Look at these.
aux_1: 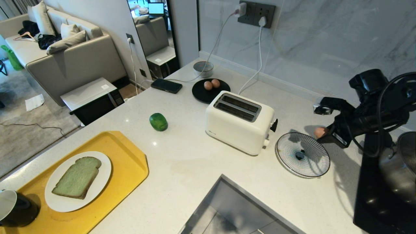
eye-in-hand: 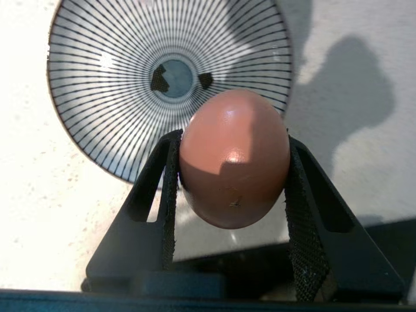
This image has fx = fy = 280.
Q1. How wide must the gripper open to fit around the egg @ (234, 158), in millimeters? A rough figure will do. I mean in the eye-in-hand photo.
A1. 40

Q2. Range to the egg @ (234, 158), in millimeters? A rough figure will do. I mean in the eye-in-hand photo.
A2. 91

